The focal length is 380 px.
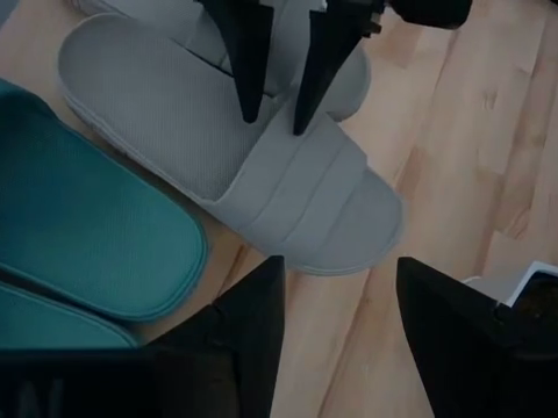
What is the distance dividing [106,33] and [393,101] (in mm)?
364

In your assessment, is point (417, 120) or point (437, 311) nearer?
point (437, 311)

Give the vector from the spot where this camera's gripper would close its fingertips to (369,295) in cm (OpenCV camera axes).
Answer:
(8.6, 8.0, 31.8)

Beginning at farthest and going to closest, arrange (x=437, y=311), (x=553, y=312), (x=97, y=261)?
(x=553, y=312) > (x=97, y=261) > (x=437, y=311)

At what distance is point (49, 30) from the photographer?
0.286 m

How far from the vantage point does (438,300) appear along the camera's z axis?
2.97 inches

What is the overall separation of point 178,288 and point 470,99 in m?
0.491

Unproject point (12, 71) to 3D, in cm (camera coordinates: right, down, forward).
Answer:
(-18.7, -9.7, 27.8)

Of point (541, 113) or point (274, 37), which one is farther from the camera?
point (541, 113)

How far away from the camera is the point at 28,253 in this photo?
0.747 feet

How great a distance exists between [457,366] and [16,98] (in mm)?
260

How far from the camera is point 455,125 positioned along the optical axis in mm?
507

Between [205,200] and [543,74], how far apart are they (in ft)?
1.958

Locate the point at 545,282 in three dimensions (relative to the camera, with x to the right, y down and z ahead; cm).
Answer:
(24.1, 6.7, 32.0)

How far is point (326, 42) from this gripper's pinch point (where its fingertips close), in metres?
0.145

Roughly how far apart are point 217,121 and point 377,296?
28.2cm

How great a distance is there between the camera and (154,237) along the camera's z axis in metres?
0.238

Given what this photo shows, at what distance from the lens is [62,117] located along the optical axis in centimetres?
27.3

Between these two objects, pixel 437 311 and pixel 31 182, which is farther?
pixel 31 182

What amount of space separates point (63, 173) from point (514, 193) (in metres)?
0.523

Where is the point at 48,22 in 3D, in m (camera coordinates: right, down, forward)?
(-0.169, -0.137, 0.288)

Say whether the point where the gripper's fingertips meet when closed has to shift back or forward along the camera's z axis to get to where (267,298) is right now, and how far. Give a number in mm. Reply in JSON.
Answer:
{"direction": "back", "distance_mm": 28}

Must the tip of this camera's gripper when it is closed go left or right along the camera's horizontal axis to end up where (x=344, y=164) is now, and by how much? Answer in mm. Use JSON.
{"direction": "right", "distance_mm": 27}

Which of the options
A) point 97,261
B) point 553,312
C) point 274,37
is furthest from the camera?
point 553,312

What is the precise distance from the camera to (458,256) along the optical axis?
0.456 meters

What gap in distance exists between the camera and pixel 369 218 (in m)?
0.265

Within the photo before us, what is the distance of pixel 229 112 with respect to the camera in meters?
0.254
